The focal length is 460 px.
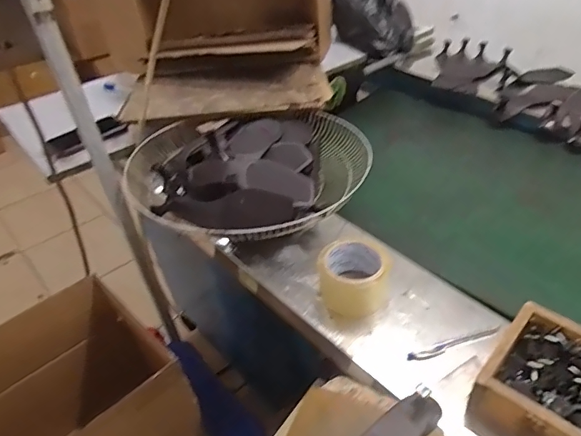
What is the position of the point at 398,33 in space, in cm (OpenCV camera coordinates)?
(30.5, -51.4, 128.2)

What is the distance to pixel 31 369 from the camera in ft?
3.02

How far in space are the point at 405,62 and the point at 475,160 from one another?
1.537 feet

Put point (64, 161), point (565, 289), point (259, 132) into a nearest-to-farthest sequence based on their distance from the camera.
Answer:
point (565, 289) → point (259, 132) → point (64, 161)

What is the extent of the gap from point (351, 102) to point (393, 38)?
0.675 ft

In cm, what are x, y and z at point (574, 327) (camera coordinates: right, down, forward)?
(34.6, 13.3, 52.8)

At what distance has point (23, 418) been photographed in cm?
94.0

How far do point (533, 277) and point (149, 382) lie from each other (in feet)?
2.05

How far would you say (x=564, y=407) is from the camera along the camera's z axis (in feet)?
1.51

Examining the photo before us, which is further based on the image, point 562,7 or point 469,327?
point 562,7

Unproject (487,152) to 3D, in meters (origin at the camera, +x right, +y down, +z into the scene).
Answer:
(0.435, -0.143, 0.984)

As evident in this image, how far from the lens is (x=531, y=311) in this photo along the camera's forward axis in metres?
0.55

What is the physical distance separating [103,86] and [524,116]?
3.410 feet

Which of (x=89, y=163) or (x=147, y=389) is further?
(x=89, y=163)

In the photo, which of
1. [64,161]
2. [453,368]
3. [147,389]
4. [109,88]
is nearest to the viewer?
[453,368]

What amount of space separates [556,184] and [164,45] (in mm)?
936

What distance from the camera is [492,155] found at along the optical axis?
3.184 feet

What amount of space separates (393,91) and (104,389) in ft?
3.44

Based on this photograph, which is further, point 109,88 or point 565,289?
point 109,88

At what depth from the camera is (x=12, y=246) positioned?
2154mm

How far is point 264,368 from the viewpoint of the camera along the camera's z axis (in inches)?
59.10

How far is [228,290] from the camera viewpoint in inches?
57.44

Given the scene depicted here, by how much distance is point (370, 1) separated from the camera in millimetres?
1294
